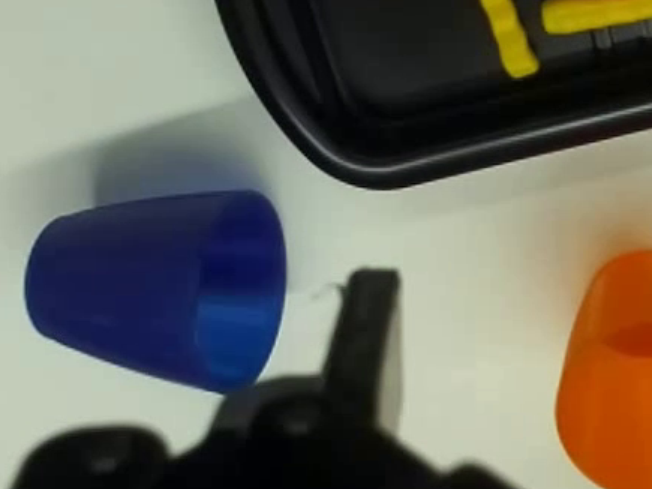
> Does the blue cup lie within pixel columns 0 to width / 2?
Yes.
> Suppose the picture is shown in a mirror. Does the blue cup then appear on the right?
Yes.
